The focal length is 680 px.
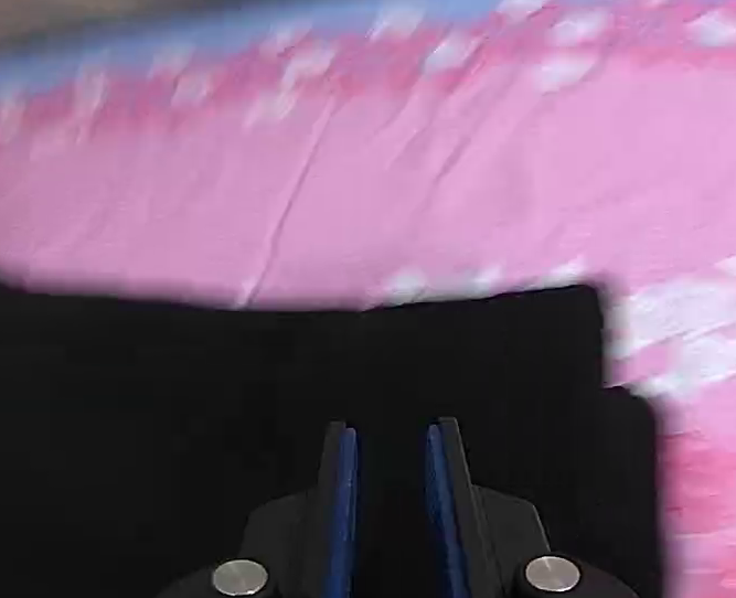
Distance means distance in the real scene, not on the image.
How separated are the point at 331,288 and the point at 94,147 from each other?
0.882 feet

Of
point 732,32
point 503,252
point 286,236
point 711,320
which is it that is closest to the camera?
point 711,320

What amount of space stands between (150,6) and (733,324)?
0.59 metres

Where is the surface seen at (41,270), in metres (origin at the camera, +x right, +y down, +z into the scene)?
(-0.188, -0.015, 0.361)

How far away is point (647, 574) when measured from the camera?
0.556ft

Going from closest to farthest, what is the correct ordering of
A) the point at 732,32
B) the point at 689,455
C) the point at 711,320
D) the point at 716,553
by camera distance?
the point at 716,553 < the point at 689,455 < the point at 711,320 < the point at 732,32

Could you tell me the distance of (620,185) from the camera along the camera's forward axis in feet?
1.01

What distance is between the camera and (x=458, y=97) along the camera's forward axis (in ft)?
1.31

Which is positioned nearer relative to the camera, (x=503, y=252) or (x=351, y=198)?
(x=503, y=252)

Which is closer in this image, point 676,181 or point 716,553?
point 716,553

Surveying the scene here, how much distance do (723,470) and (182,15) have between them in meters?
0.62

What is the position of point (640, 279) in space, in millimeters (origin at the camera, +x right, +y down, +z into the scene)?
(112, -7, 265)

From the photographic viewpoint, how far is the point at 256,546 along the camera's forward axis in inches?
3.51

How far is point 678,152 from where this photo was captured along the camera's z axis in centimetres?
32.0

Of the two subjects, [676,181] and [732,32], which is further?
[732,32]

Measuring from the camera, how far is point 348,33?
1.660 ft

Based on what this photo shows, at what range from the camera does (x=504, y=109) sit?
1.245 feet

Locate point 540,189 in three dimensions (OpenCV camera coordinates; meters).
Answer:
(0.083, -0.053, 0.319)

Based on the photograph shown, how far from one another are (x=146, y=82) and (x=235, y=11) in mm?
132

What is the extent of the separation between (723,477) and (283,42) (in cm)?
45.8

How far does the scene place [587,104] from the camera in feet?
1.20

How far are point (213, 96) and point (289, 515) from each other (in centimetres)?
43.4

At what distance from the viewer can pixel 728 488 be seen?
193 mm
